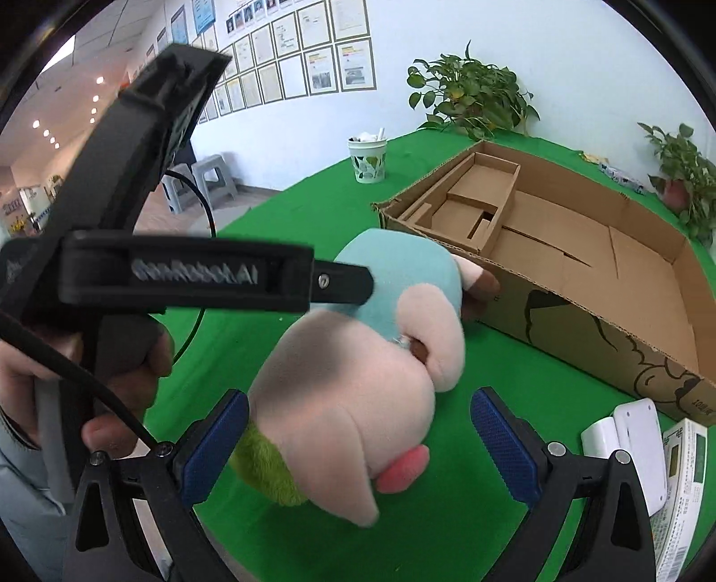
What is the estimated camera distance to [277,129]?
1625 mm

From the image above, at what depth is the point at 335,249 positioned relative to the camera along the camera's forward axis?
324 mm

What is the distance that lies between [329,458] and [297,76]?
1.916 meters

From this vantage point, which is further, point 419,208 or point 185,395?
point 419,208

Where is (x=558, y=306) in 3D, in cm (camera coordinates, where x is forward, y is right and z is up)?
(15.3, 13.6, 0.3)

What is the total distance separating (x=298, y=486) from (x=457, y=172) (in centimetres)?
36.8

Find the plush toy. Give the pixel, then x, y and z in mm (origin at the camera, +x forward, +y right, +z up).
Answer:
(358,394), at (115, 0, -36)

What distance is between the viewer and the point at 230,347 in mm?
240

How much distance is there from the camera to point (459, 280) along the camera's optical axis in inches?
6.44

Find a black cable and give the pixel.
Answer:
(66, 366)

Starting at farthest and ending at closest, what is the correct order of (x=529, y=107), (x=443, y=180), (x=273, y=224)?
(x=529, y=107), (x=273, y=224), (x=443, y=180)

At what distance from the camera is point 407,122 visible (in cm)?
111.8

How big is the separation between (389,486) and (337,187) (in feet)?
1.486

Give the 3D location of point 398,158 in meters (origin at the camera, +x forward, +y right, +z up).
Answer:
(0.542, 0.086, 0.338)

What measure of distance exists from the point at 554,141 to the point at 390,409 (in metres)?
1.250

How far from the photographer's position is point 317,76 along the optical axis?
1.160m

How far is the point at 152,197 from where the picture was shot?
2820mm

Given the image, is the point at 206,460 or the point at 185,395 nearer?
the point at 206,460

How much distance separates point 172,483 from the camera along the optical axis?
0.162ft
